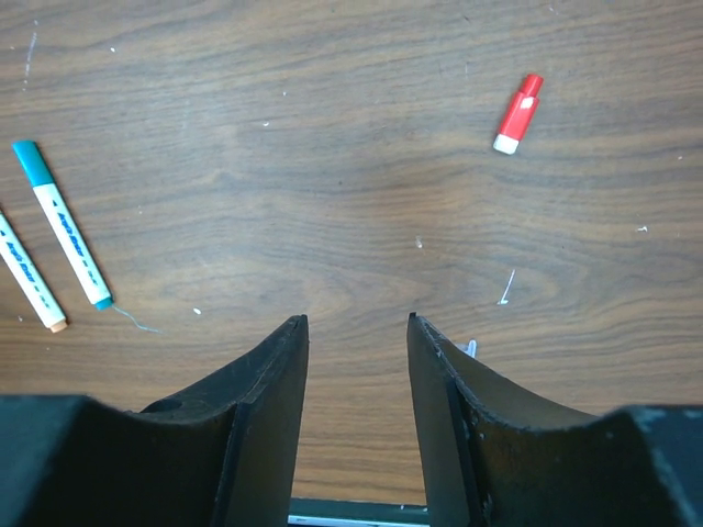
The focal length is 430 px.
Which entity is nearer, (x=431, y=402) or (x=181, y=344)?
(x=431, y=402)

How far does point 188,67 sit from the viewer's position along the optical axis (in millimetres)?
259

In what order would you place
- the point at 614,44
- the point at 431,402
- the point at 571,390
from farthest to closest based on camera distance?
1. the point at 571,390
2. the point at 614,44
3. the point at 431,402

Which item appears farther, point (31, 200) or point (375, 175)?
point (31, 200)

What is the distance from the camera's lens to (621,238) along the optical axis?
0.251 m

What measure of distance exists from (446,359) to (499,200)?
179 millimetres

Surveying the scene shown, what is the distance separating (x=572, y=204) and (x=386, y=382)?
0.165m

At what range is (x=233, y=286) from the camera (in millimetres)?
297

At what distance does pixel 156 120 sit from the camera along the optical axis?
0.891 ft

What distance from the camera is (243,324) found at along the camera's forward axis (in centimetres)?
30.4

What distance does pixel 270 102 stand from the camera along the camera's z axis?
0.848 feet

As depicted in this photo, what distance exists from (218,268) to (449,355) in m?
0.227

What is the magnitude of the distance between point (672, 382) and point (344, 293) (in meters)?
0.217

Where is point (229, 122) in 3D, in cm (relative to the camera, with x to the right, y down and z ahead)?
(-8.1, -9.1, 26.5)

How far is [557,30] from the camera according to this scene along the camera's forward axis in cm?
22.6

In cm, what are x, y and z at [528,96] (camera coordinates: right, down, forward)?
(8.9, -9.2, 22.7)

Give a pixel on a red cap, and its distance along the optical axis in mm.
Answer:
(532, 85), 226 mm

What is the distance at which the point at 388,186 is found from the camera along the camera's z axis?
262 millimetres
